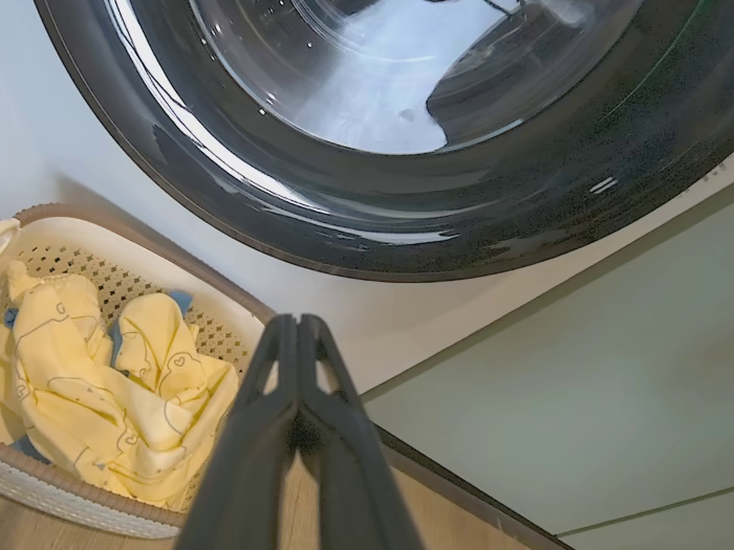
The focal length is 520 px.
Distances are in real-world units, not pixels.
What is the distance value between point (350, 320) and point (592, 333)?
22.7 centimetres

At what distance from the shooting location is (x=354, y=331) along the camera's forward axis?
0.546 m

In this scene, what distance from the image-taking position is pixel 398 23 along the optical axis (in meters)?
0.358

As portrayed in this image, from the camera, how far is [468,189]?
39.1 cm

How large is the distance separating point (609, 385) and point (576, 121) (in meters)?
0.311

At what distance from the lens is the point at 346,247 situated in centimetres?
42.2

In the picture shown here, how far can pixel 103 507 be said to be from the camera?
0.355 meters

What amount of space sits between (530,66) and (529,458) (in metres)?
0.498

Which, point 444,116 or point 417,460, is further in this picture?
point 417,460

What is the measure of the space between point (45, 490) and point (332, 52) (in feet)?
1.268

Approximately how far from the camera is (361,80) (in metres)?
0.383

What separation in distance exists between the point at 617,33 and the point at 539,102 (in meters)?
0.061

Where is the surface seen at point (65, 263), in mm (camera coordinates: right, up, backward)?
(-286, 10, -457)

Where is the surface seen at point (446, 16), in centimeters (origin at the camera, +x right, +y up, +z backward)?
(5.4, 17.7, -35.1)

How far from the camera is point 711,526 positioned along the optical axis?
0.752 metres

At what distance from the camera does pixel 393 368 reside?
1.909 ft

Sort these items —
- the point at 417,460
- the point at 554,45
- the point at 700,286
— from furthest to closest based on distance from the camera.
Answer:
1. the point at 417,460
2. the point at 700,286
3. the point at 554,45

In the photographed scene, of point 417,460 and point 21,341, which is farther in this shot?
point 417,460

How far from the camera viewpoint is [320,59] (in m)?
0.377

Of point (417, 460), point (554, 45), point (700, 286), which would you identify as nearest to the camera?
point (554, 45)

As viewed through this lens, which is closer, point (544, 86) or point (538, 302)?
point (544, 86)

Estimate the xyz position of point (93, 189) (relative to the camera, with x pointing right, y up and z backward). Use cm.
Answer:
(-25.8, 8.1, -45.7)

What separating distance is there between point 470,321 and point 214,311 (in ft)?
0.831
